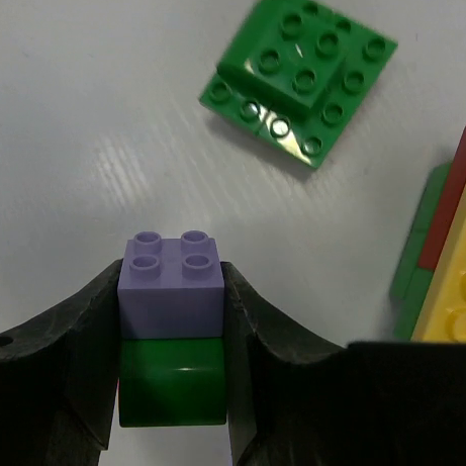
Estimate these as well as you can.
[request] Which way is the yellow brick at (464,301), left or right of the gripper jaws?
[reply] right
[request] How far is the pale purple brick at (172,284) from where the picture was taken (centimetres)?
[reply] 12.1cm
